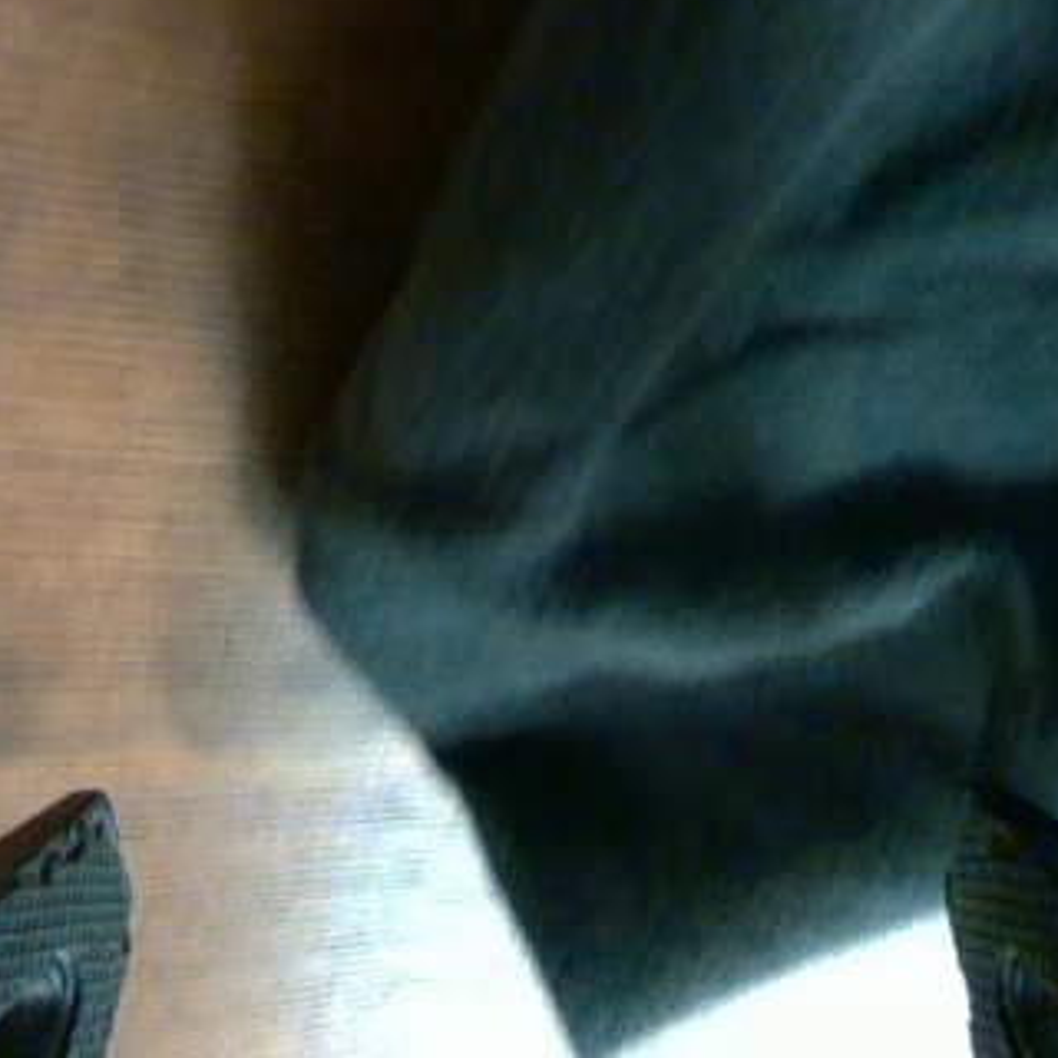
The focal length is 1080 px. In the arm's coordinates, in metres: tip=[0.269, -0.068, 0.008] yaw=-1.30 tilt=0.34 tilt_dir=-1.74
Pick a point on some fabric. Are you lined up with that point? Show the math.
Fabric: pixel (993, 319)
Spot straight below the gripper: (491, 720)
Offset right in the image ≈ 0.051 m
Offset up in the image ≈ 0.037 m
Image right, in the arm's axes = (cos(yaw), sin(yaw)) = (cos(-1.30), sin(-1.30)) = (0.267, -0.964)
Image up, in the arm's axes = (-sin(yaw), cos(yaw)) = (0.964, 0.267)
Move = offset right × image right + offset up × image up = 0.051 × (0.267, -0.964) + 0.037 × (0.964, 0.267) = (0.049, -0.039) m
New position = tip + move = (0.269, -0.068) + (0.049, -0.039) = (0.318, -0.107) m
Length of the move = √(0.049² + (-0.039)²) = 0.063 m
Lined up (within 0.02 m)? 0.063 ≥ 0.02, so no
